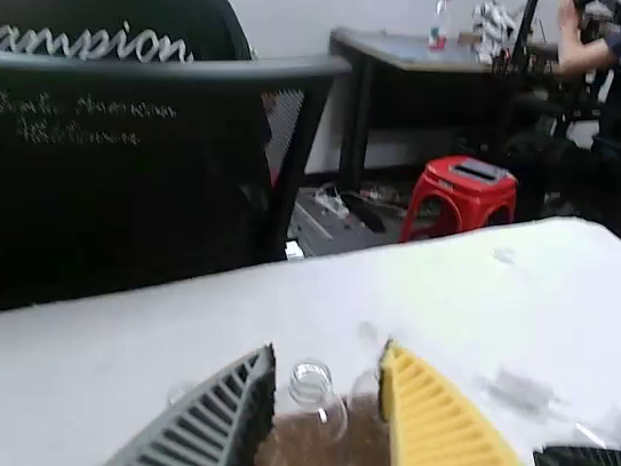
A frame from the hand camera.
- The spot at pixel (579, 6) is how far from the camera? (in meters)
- I'd estimate 1.613 meters.
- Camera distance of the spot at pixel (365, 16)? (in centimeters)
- 228.8 centimeters.
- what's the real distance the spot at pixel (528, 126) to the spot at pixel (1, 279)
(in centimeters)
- Just about 178.1 centimeters.
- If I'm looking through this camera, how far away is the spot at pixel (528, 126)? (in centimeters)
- 187.9 centimeters from the camera.
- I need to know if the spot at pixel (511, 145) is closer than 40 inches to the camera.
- No
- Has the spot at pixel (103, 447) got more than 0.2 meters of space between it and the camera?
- Yes
